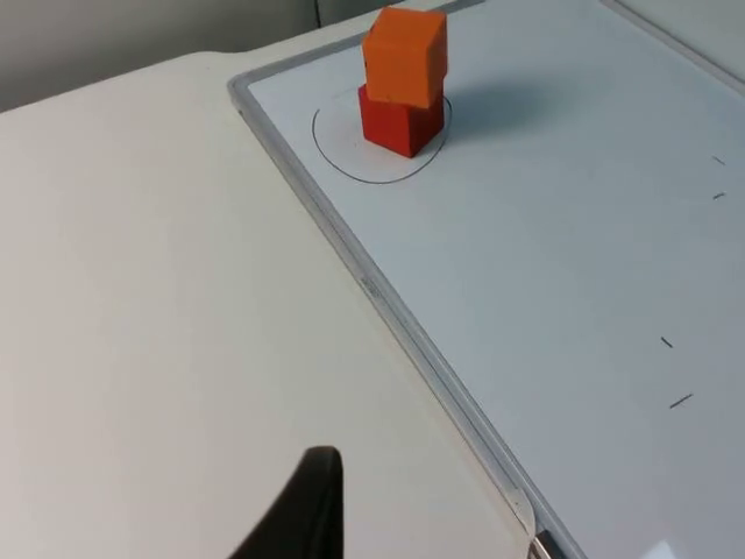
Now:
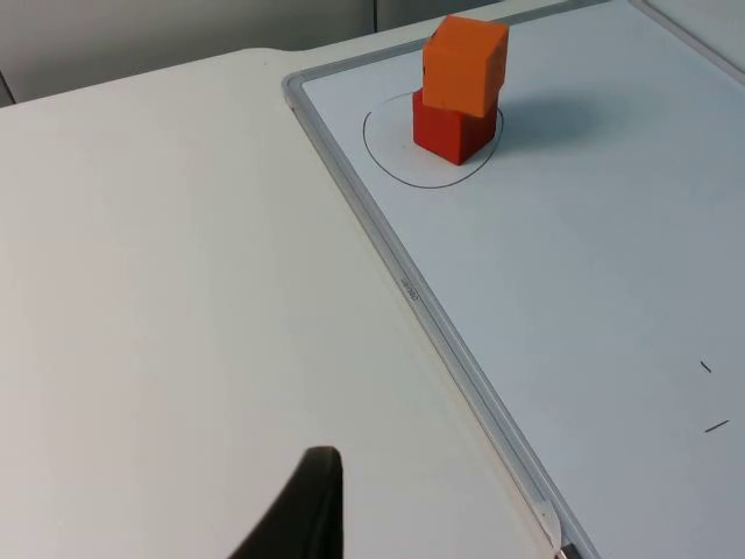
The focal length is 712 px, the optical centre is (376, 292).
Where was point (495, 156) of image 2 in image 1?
[446, 146]
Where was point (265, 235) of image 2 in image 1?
[220, 244]
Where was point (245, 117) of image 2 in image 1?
[191, 123]
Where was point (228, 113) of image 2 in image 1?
[174, 121]
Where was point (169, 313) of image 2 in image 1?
[126, 332]
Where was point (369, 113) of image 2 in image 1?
[317, 111]
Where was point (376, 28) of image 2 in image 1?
[320, 23]
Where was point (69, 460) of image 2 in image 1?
[33, 491]
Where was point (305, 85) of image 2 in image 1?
[251, 86]
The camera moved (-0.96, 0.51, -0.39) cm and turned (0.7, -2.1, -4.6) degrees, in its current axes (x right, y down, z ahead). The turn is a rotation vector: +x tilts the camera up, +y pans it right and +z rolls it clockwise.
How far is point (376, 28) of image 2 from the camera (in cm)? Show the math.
Same point in image 1: (320, 23)
Lens distortion: small
With the camera's turn undone = (320, 23) rotated by (-0.7, 2.1, 4.6) degrees = (368, 31)
Shift in x = 368 - 376 = -8 px, too small to triangulate
Depth by eye ≈ 82.7 cm
